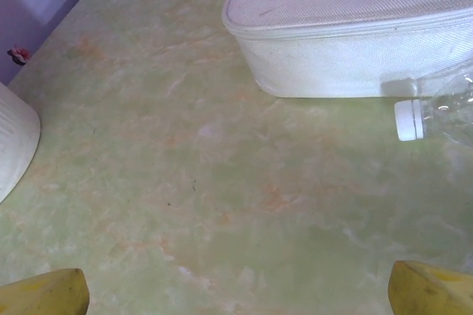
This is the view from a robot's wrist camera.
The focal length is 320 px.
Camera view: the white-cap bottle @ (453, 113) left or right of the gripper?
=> right
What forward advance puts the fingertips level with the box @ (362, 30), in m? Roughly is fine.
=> 0.18
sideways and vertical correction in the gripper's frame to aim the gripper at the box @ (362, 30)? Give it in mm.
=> 95 to the right and 56 up
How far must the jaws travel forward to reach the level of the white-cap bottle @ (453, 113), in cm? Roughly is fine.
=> 19
